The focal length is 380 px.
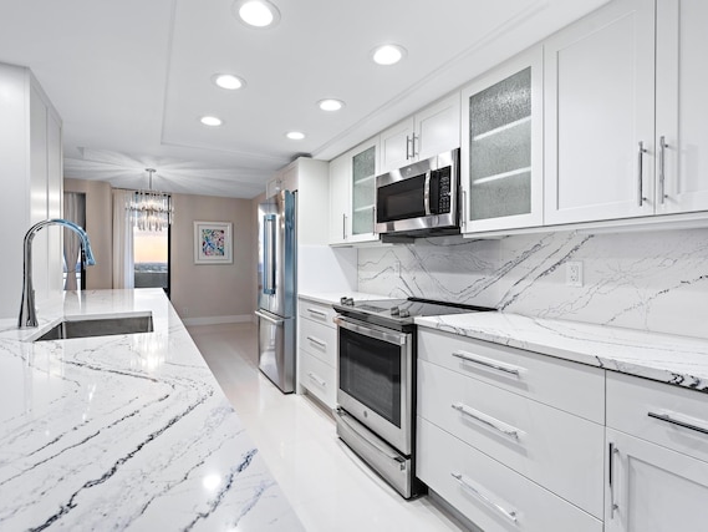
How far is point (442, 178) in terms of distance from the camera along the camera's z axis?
2207 millimetres

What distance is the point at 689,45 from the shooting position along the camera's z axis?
1.27 m

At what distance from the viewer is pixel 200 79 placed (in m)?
2.13

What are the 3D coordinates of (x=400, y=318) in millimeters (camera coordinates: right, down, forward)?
(240, 276, 2019)

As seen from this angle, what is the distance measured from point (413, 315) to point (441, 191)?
730 mm

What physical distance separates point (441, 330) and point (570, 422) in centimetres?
65

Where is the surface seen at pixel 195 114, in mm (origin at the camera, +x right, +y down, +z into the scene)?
(-1111, -1065, 2631)

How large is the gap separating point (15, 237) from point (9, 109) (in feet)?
2.23

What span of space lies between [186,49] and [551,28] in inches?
65.6

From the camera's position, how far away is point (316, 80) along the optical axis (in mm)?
2157

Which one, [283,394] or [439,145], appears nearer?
[439,145]

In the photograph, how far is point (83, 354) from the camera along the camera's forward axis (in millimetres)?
1119

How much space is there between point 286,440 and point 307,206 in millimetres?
1979

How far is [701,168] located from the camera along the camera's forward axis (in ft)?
4.11

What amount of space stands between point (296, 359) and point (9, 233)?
88.3 inches

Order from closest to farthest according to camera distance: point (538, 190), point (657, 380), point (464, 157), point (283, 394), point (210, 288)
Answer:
point (657, 380) → point (538, 190) → point (464, 157) → point (283, 394) → point (210, 288)

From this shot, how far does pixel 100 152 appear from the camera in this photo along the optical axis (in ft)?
12.1

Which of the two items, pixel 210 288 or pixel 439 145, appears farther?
pixel 210 288

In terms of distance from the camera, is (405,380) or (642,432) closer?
(642,432)

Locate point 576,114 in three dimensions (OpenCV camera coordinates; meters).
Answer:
(0.91, -0.62, 1.60)

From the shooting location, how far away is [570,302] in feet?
6.22

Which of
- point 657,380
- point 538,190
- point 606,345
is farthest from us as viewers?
point 538,190

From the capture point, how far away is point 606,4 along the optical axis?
1490mm
